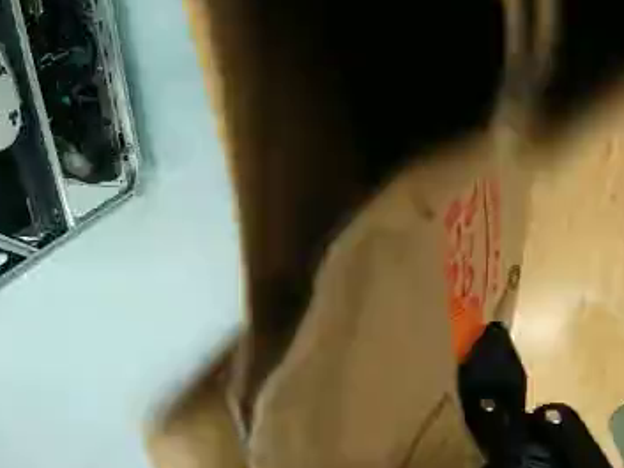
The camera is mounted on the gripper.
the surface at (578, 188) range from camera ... 336 millimeters.
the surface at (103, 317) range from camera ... 1455 millimeters.
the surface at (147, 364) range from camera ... 1519 millimeters.
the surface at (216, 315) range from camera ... 1384 millimeters.
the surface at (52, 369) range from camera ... 1586 millimeters.
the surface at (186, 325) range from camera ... 1421 millimeters.
